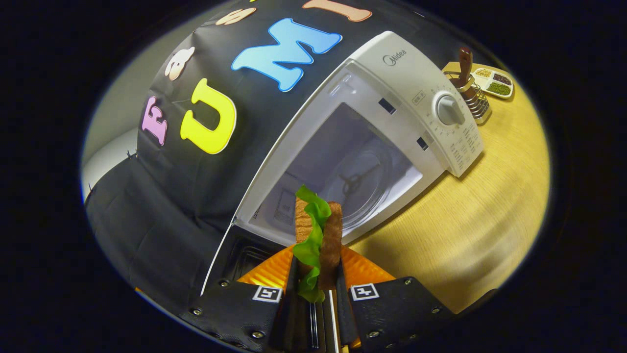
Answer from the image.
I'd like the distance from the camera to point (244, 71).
40.3 centimetres
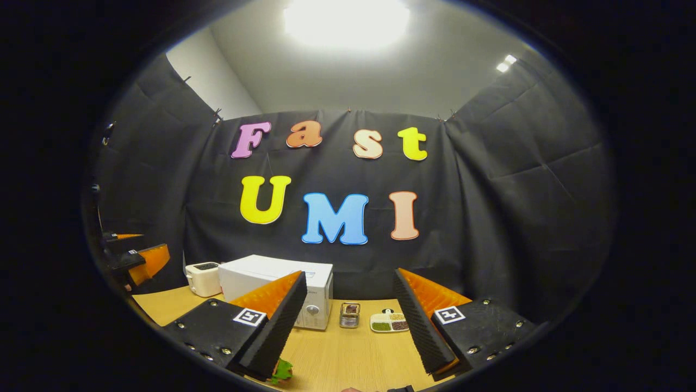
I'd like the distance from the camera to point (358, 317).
50.3 centimetres
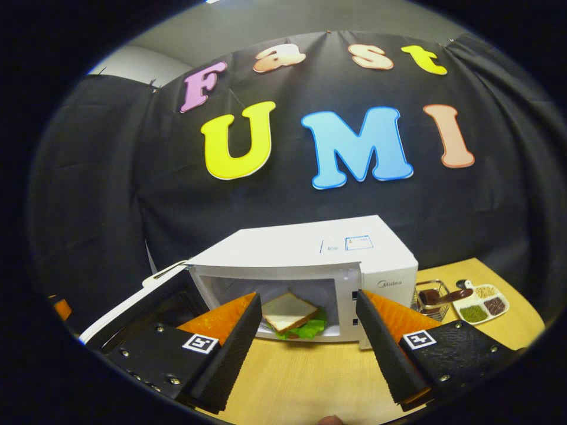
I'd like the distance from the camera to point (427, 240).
51.2 centimetres
